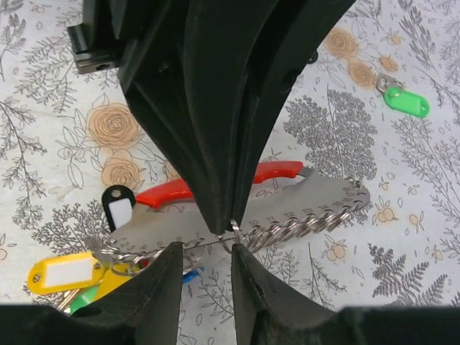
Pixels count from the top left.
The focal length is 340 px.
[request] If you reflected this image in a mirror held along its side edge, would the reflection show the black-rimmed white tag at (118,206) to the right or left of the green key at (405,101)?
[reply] right
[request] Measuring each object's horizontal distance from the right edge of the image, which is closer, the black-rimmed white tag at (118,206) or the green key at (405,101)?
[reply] the green key
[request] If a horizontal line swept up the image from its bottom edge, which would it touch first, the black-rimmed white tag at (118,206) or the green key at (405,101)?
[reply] the black-rimmed white tag
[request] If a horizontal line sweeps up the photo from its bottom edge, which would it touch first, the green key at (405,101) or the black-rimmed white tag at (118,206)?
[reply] the black-rimmed white tag
